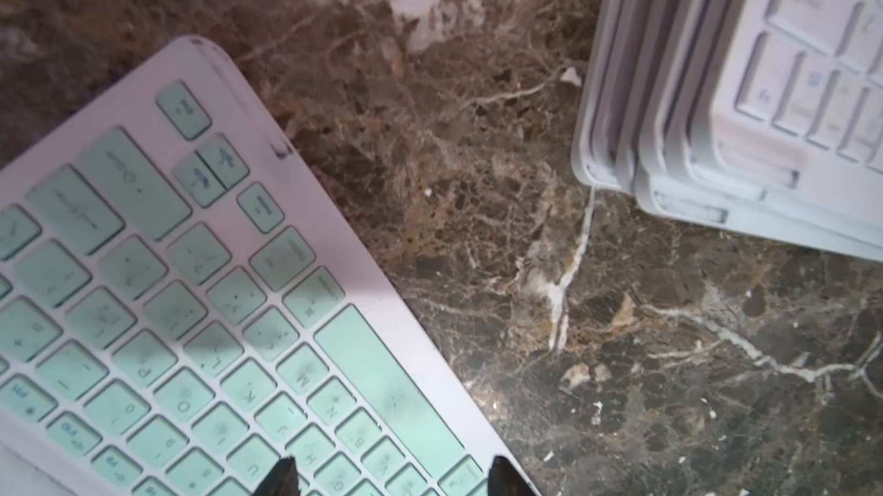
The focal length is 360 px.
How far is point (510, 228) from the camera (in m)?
0.15
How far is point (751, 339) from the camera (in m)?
0.20
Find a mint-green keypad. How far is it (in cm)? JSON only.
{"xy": [8, 230], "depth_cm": 10.5}
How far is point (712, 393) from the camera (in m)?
0.20
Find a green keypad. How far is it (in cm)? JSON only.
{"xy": [197, 254], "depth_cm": 11.9}
